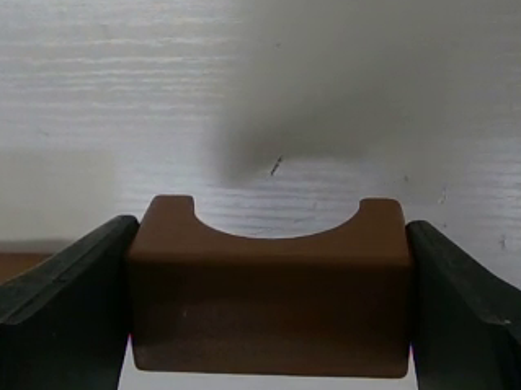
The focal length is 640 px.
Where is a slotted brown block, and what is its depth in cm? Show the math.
Pixel: (307, 305)
Edges: (129, 284), (410, 288)
Size in the image = √((410 - 129)² + (288 - 284)²) = 281 px
Actual size ≈ 5.6 cm
Depth = focal length × actual size / size in the image = 640 × 5.6 / 281 = 12.8 cm
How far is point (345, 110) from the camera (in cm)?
17.0
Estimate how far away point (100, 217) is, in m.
0.194
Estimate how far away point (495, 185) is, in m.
0.173
